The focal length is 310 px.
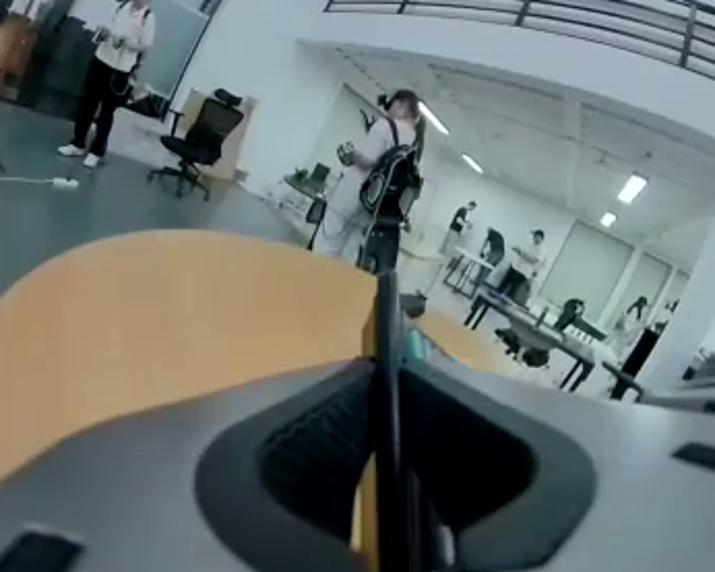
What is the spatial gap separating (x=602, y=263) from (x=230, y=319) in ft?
21.322

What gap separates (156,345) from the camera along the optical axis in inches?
13.75

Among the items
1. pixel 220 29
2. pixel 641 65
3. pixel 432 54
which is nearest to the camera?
pixel 641 65

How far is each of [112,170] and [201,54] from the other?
6.336 feet

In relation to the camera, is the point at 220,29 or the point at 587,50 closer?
the point at 587,50

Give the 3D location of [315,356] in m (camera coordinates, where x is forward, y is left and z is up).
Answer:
(0.482, 0.064, -0.107)

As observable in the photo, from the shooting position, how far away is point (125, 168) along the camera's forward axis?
2.601 meters

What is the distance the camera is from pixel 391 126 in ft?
4.996

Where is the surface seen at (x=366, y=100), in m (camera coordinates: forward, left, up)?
(4.864, -0.118, 3.279)

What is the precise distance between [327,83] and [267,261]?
4.735 meters

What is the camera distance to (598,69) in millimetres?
1550

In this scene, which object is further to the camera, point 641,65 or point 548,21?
point 548,21

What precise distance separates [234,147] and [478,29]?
3.376 metres

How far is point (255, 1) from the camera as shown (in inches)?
113.68

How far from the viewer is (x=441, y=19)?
2252 mm

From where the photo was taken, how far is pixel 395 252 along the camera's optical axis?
1.850 m

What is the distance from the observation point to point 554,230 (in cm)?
482.2
